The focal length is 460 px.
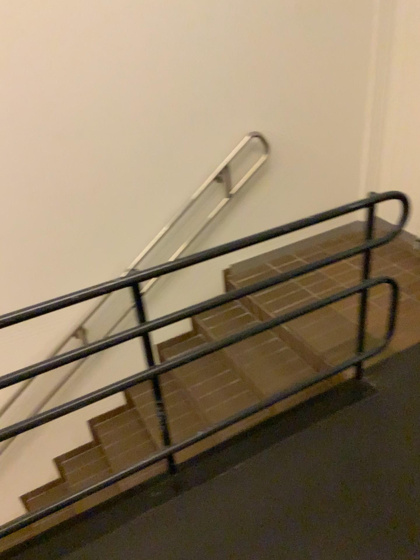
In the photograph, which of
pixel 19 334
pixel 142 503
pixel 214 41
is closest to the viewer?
pixel 142 503

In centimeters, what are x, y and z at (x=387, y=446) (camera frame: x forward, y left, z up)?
(180, -69, -67)

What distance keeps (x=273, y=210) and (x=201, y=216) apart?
0.52 meters

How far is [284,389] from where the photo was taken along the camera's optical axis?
1.94 meters

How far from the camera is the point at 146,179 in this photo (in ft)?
8.38

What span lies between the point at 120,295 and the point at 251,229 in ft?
3.10

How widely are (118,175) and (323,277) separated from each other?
1.34 meters

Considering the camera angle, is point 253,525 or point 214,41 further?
point 214,41

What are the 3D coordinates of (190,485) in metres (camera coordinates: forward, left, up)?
(1.73, 0.07, -0.79)

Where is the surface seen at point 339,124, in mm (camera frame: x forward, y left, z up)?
(3010, -846, 971)

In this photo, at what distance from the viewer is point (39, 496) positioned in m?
3.01

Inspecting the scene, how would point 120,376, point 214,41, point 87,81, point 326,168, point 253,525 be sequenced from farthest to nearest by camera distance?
point 326,168 → point 120,376 → point 214,41 → point 87,81 → point 253,525

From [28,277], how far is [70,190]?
0.52m

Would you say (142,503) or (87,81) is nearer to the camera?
(142,503)

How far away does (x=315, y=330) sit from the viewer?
2.52m

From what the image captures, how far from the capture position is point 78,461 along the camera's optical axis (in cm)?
302

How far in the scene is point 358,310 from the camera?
227 centimetres

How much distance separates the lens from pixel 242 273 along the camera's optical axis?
3014 mm

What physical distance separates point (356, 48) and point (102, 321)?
2260 mm

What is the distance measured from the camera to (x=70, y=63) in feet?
6.99

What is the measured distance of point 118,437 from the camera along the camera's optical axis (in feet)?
9.66

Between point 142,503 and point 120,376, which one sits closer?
point 142,503

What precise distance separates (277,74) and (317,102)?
1.15 feet
